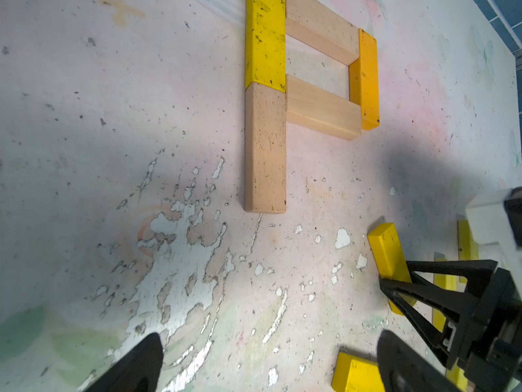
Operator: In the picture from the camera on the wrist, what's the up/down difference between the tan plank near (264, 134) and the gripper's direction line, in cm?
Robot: up by 6.1 centimetres
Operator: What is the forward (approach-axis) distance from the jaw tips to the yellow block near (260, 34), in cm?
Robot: 14.2 centimetres
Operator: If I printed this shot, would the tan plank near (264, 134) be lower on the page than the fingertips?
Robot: no
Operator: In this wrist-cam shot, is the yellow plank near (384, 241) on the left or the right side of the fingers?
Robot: right
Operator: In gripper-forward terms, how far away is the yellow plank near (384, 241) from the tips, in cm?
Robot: 12.2 centimetres
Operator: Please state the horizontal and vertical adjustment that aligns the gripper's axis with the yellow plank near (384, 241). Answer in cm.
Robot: right by 11.6 centimetres and down by 3.9 centimetres
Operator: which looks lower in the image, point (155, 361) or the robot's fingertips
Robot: point (155, 361)
